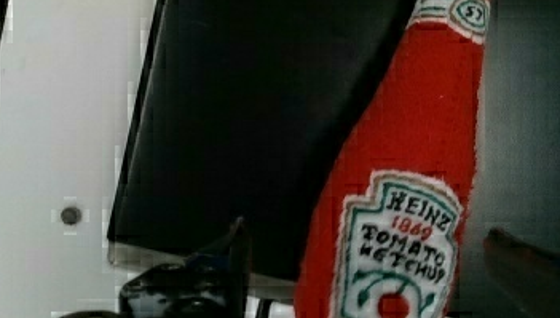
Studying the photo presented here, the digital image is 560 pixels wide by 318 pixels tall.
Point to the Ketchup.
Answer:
(402, 206)

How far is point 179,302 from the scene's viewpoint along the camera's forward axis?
4.07 inches

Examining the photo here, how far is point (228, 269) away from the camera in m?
0.12

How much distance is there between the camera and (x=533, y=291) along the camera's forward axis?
0.468 feet

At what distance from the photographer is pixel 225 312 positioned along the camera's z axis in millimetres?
102

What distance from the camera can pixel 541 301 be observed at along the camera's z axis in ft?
0.46

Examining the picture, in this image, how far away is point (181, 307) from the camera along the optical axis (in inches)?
4.00
